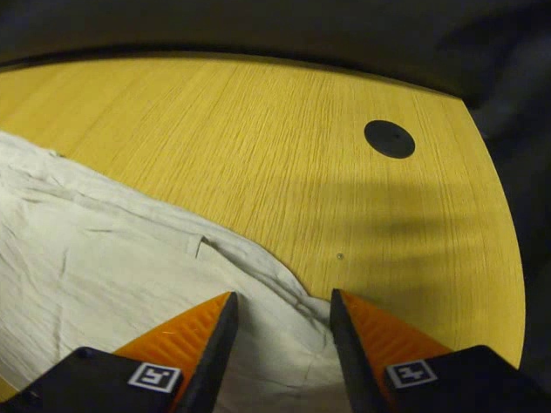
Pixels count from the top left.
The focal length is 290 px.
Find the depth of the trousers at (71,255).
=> 15.7 centimeters
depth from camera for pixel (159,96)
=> 25.2 centimeters
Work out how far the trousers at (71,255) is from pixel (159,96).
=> 19.8 centimeters
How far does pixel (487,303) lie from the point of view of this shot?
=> 16.3 centimeters
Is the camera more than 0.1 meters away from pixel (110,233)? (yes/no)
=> yes
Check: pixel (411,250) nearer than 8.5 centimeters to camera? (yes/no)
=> no
